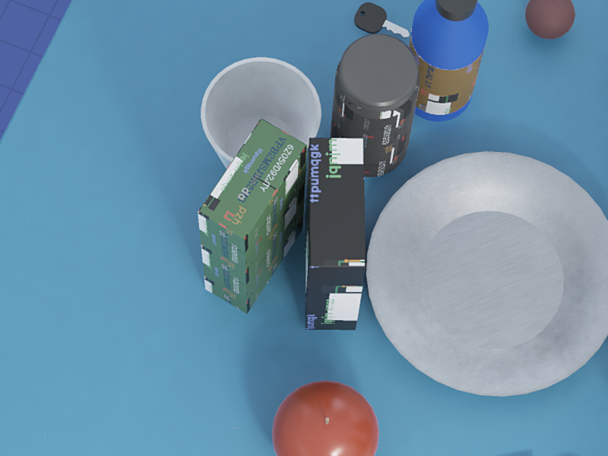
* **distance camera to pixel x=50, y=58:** 1.6 m
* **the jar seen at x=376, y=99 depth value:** 1.4 m
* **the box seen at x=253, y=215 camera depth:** 1.3 m
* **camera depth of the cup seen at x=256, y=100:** 1.5 m
